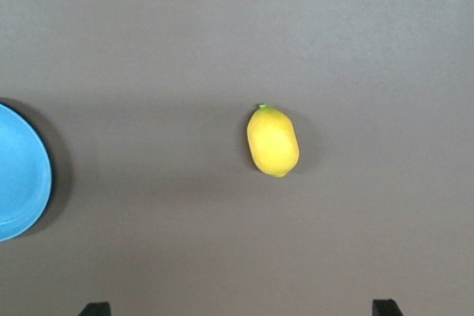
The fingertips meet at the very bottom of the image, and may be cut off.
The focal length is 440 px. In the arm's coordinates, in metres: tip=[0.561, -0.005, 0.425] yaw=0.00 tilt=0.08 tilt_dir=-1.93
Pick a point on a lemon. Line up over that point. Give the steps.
Lemon: at (273, 142)
Where the gripper would land: (268, 136)
Offset right in the image ≈ 0.006 m
Offset up in the image ≈ -0.006 m
Image right, in the arm's axes = (cos(yaw), sin(yaw)) = (cos(0.00), sin(0.00)) = (1.000, 0.000)
Image up, in the arm's axes = (-sin(yaw), cos(yaw)) = (0.000, 1.000)
Move = offset right × image right + offset up × image up = 0.006 × (1.000, 0.000) + (-0.006) × (0.000, 1.000) = (0.006, -0.006) m
Goal = tip + move = (0.561, -0.005) + (0.006, -0.006) = (0.567, -0.011) m
Length of the move = √(0.006² + (-0.006)²) = 0.008 m
Lined up before the move (within 0.02 m)? 0.008 < 0.02, so yes
